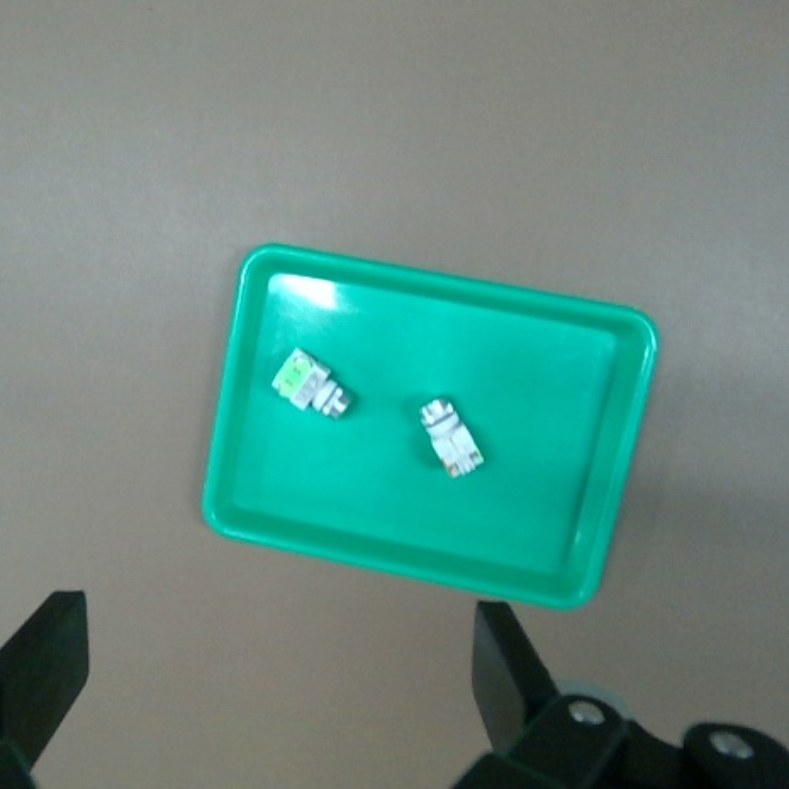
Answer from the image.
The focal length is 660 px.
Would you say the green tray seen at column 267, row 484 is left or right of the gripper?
left
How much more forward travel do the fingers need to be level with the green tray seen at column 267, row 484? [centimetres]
41.6 cm
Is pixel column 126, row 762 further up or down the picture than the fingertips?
down
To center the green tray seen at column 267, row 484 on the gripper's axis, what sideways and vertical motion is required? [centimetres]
left 4.0 cm, then down 5.9 cm
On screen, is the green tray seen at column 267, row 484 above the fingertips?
yes
